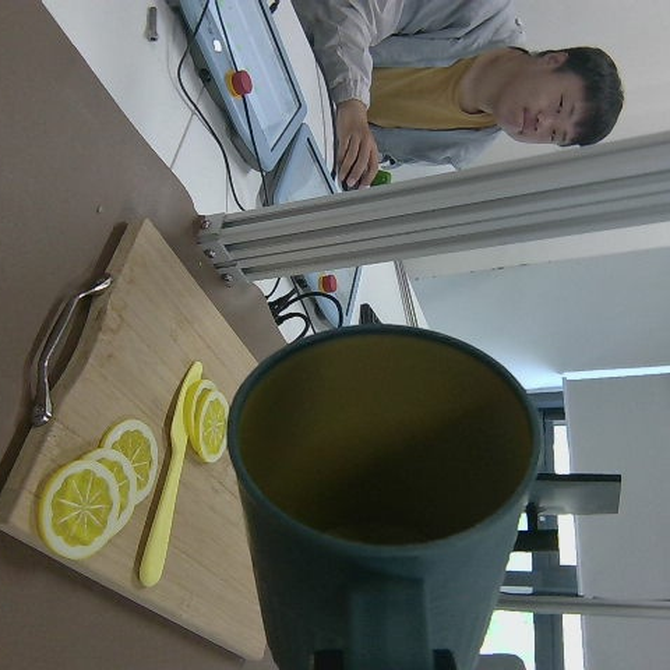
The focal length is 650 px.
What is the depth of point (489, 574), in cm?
15.3
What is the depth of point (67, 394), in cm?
40.1
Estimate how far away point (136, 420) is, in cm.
45.0
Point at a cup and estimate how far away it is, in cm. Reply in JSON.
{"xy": [384, 443], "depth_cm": 21.2}
